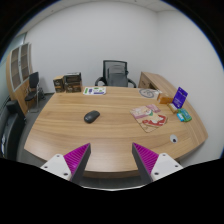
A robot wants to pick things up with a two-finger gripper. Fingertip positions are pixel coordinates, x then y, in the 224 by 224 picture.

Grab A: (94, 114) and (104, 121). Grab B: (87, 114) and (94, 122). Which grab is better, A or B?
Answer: B

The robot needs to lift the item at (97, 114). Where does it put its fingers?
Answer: [[83, 119], [95, 120]]

